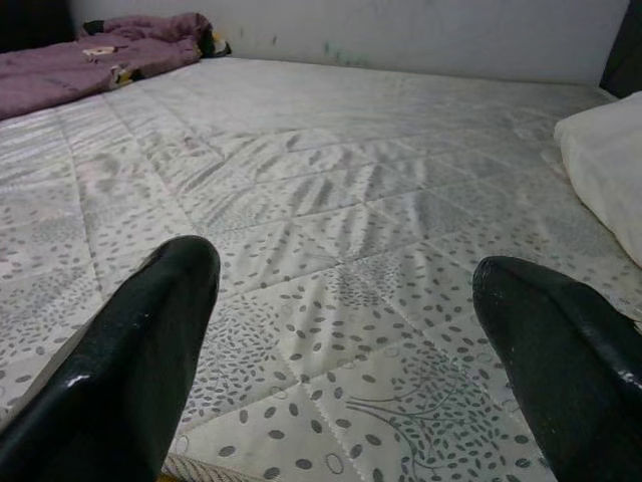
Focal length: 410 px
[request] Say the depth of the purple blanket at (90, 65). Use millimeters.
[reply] approximately 1047 mm
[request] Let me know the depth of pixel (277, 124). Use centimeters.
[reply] approximately 76.2 cm
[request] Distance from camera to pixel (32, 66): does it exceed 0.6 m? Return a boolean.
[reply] true
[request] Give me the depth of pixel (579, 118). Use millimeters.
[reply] approximately 611 mm
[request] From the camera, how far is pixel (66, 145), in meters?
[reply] approximately 0.626 m
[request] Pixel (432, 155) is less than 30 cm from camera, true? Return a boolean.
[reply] false
